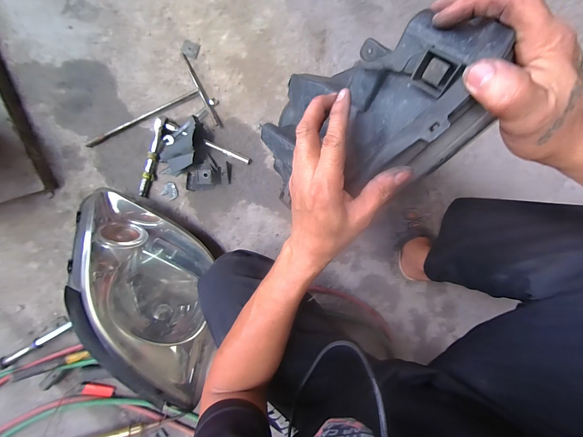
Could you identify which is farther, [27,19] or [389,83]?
[27,19]

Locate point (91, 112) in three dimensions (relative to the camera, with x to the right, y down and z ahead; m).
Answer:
(-0.453, -0.241, 0.585)

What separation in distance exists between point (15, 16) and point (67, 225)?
0.472 meters

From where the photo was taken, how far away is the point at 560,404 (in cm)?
31.4

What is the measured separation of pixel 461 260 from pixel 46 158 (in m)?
0.891

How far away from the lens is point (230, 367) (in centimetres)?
31.8

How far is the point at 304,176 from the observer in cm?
23.7

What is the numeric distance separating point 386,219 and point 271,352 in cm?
44.2

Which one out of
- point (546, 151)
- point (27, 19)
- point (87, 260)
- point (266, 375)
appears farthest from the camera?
point (27, 19)

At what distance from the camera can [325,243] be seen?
257mm

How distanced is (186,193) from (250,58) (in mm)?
357

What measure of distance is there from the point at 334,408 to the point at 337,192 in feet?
1.224

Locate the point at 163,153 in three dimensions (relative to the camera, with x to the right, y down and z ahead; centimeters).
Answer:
(-29.4, -14.8, 59.1)

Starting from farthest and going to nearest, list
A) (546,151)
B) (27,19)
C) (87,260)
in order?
(27,19) → (87,260) → (546,151)

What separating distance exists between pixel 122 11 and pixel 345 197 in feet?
2.325

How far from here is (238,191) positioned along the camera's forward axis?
25.06 inches

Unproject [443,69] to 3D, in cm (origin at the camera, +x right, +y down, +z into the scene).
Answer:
(11.3, -11.0, 19.0)

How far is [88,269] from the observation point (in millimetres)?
449

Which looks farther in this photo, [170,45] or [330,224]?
[170,45]

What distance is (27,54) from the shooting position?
0.574m

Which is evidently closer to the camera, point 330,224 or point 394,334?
point 330,224

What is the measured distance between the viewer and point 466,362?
39.9 centimetres

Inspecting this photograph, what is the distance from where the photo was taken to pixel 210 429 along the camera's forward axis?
0.926 ft
